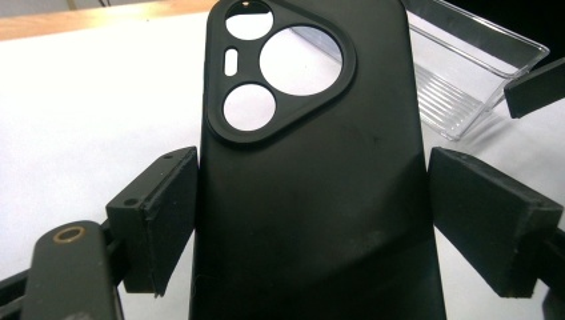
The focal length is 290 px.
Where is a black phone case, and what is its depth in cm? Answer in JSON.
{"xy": [315, 244], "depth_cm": 8.5}
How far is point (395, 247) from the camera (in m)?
0.085
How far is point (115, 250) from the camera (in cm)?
6.1
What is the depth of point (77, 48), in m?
0.293
